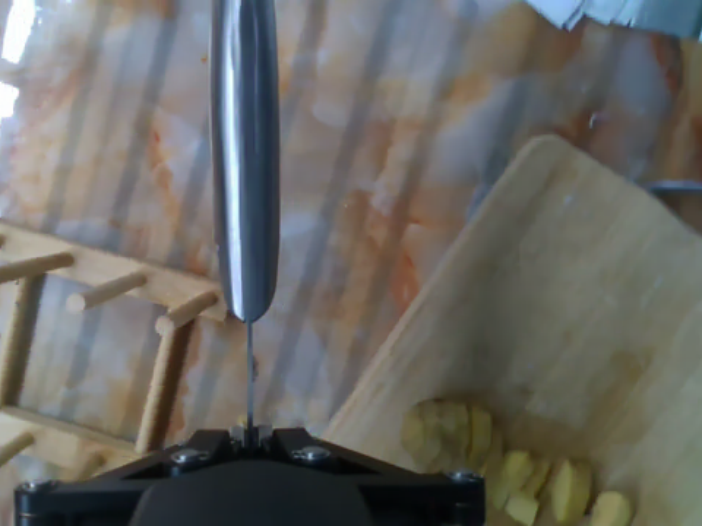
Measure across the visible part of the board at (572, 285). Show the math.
Physical size ~ 15.5 cm
Edges: (532, 448), (603, 166)
Size in the image = sqrt((603 - 532)**2 + (448 - 166)**2) = 291 px
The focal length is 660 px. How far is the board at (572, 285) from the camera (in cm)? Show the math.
Depth = focal length * physical size / size in the image = 660 * 15.5 / 291 = 35.2 cm
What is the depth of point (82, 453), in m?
0.402
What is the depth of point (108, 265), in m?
0.396
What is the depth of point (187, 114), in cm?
38.5
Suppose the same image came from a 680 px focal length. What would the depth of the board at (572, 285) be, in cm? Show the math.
Depth = focal length * physical size / size in the image = 680 * 15.5 / 291 = 36.2 cm
